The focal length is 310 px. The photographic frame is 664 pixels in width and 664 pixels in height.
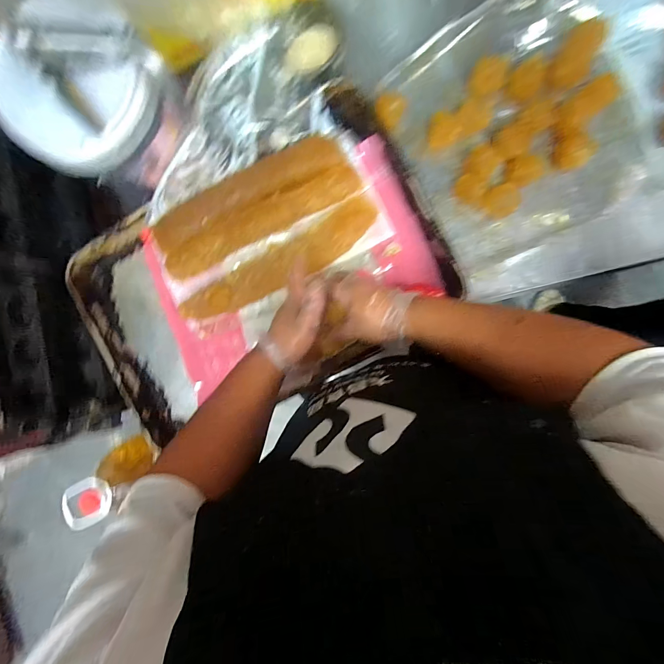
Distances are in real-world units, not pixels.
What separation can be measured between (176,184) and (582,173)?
625 mm

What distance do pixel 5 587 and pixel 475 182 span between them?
253.0 centimetres

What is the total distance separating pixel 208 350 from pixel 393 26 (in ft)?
2.104

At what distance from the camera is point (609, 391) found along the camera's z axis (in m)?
0.233

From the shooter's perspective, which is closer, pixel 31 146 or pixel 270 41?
pixel 31 146

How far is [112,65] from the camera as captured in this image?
14.32 inches

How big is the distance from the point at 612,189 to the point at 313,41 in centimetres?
51.0

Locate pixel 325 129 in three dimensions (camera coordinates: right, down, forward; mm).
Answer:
(-11, -320, 488)

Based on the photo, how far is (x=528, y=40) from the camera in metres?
0.467

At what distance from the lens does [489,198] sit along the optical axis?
0.472m

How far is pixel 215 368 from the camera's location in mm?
578

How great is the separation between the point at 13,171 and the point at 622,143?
3.306 ft

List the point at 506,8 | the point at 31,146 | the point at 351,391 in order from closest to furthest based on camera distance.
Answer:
the point at 351,391, the point at 31,146, the point at 506,8

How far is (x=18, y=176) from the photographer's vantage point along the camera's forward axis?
563 mm

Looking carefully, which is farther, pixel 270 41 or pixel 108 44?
pixel 270 41

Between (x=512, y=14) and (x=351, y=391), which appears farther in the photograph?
(x=512, y=14)

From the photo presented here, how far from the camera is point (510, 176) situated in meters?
0.471

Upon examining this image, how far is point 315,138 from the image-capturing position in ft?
1.630

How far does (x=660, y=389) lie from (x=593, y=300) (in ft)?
3.935

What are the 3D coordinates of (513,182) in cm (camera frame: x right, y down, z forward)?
(27.6, -22.7, 47.2)

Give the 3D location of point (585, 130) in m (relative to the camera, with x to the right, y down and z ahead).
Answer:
(0.376, -0.299, 0.459)

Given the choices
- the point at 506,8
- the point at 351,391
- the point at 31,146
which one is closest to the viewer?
the point at 351,391

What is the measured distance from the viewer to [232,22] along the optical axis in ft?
1.495
